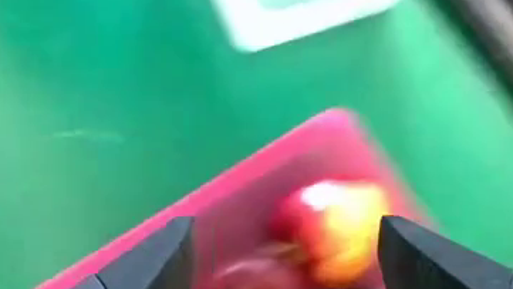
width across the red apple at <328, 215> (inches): 2.9
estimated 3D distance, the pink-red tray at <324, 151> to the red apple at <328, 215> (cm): 6.8
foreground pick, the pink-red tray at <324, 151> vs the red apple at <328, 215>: red apple
